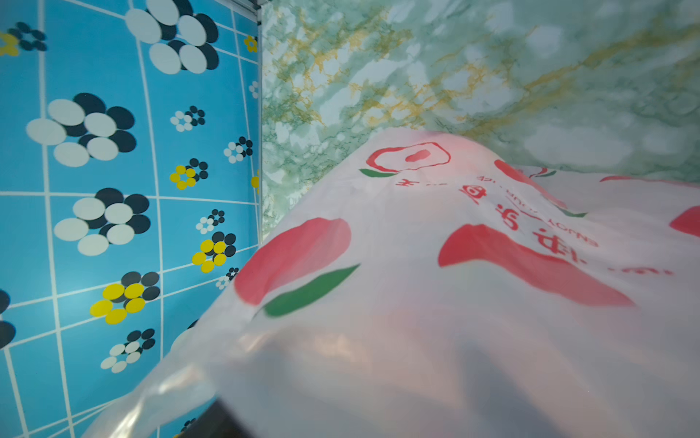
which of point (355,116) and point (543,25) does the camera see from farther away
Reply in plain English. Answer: My answer is point (355,116).
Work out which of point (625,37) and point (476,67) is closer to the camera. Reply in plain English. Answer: Should be point (625,37).
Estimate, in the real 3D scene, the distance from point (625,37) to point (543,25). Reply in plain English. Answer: I'd say 6.8 centimeters.
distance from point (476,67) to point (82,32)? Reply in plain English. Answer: It comes to 56.6 centimeters.
